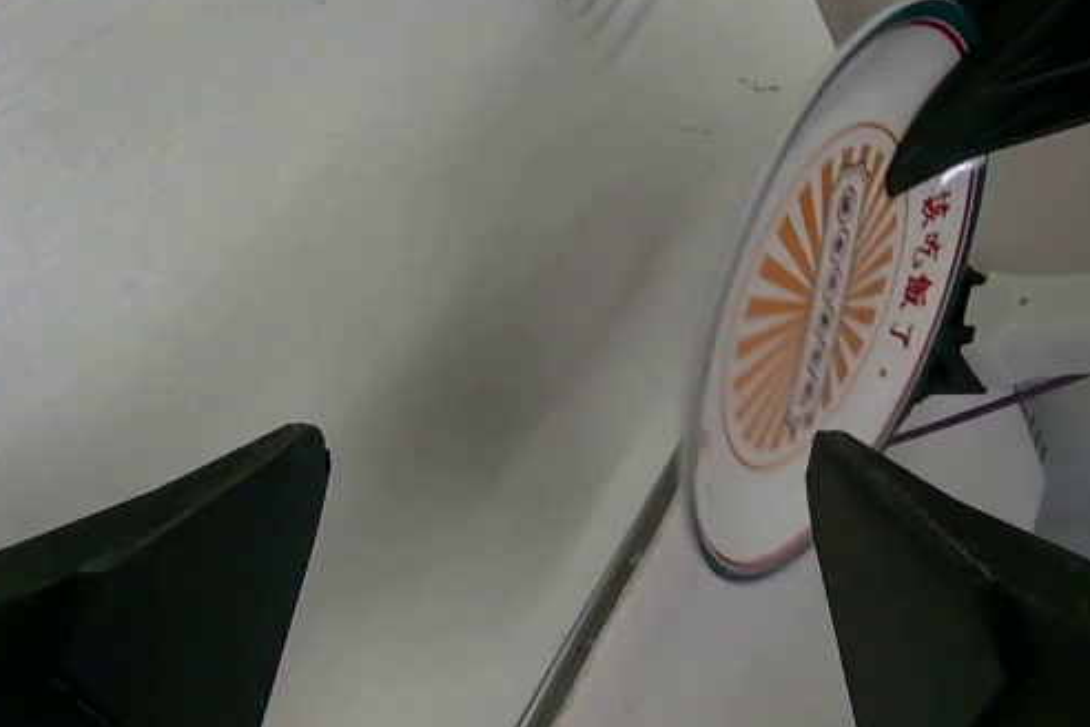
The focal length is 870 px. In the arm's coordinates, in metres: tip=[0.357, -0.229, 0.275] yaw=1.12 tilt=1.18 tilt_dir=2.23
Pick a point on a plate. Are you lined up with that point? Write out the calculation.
Plate: pixel (834, 333)
Spot straight below the gripper: (85, 435)
Gap right in the image ≈ 0.157 m
Gap up in the image ≈ 0.034 m
Image right, in the arm's axes = (cos(yaw), sin(yaw)) = (cos(1.12), sin(1.12)) = (0.436, 0.900)
Image up, in the arm's axes = (-sin(yaw), cos(yaw)) = (-0.900, 0.436)
Move = gap right × image right + gap up × image up = 0.157 × (0.436, 0.900) + 0.034 × (-0.900, 0.436) = (0.038, 0.156) m
Goal = tip + move = (0.357, -0.229) + (0.038, 0.156) = (0.395, -0.073) m
Length of the move = √(0.038² + 0.156²) = 0.161 m
Lined up (within 0.02 m)? 0.161 ≥ 0.02, so no
